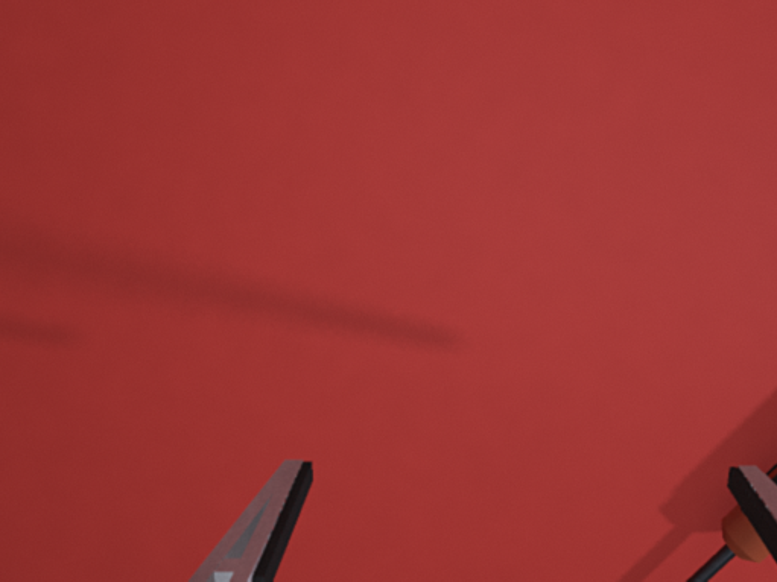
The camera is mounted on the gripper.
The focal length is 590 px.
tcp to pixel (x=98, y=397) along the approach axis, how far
Only counting the approach direction, pixel (x=98, y=397) is forward of the fingertip plane by 0.038 m.
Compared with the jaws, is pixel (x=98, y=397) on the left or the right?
Aligning the TCP with pixel (x=98, y=397) requires a shift to the left.
